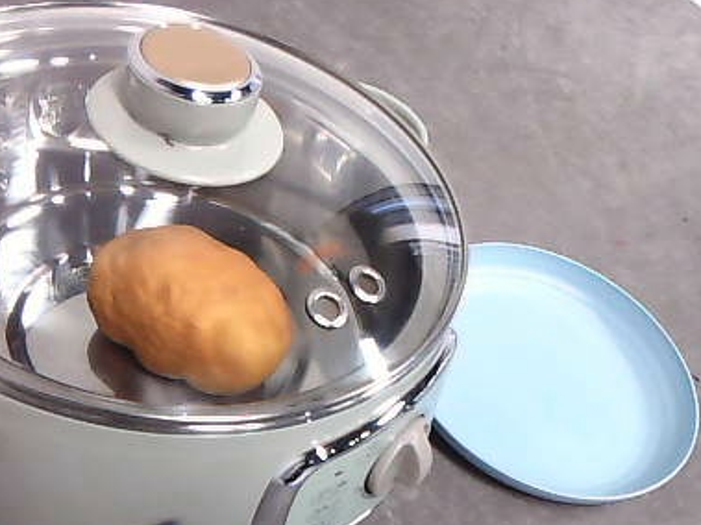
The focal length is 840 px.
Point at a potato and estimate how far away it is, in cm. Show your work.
Pixel: (182, 298)
Endpoints: (94, 255), (282, 359)
Span in pixels = √((282 − 94)² + (359 − 255)²) = 215 px
Actual span ≈ 9.1 cm
Distance from the camera = focal length × actual span ÷ span in pixels = 840 × 9.1 ÷ 215 = 35.6 cm
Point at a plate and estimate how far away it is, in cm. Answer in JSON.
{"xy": [568, 400], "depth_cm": 52.7}
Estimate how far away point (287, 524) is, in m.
0.33
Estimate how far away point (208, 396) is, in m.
0.36
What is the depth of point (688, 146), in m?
0.80
